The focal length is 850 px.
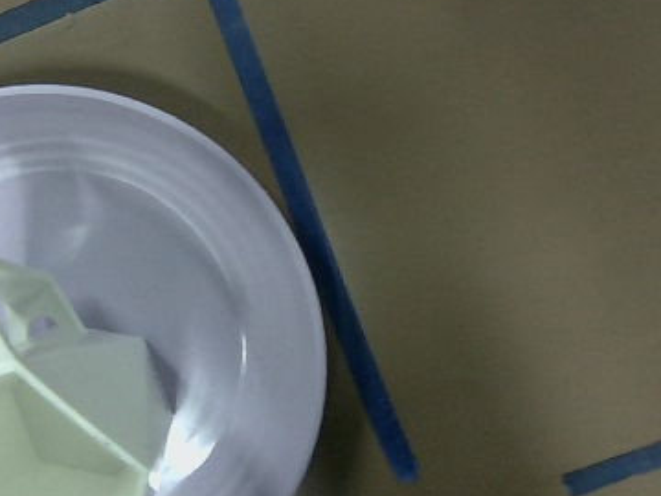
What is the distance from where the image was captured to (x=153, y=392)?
30.8cm

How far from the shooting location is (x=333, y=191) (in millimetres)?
320

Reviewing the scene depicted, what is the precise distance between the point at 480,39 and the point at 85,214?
161 mm

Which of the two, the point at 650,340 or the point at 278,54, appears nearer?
the point at 278,54

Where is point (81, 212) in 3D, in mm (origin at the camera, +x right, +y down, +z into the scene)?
(-94, -13, 314)

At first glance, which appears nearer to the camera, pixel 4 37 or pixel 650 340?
pixel 4 37

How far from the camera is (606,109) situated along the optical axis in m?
0.321

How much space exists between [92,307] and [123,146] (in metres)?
0.064

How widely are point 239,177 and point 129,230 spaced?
0.161 ft

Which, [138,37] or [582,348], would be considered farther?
[582,348]

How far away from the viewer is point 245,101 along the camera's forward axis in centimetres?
31.4

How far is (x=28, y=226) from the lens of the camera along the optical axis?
1.033 ft

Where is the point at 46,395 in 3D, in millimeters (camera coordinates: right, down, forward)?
(-82, 43, 243)

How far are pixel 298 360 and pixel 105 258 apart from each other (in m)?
0.082

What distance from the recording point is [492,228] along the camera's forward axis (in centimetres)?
32.5

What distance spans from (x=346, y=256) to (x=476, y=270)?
4.9 centimetres

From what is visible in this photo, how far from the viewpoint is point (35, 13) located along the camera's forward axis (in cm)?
30.7

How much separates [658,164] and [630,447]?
10.8 cm

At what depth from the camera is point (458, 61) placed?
1.037 ft

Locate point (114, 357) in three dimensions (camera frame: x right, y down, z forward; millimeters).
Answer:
(-77, 39, 299)

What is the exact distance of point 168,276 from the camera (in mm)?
319
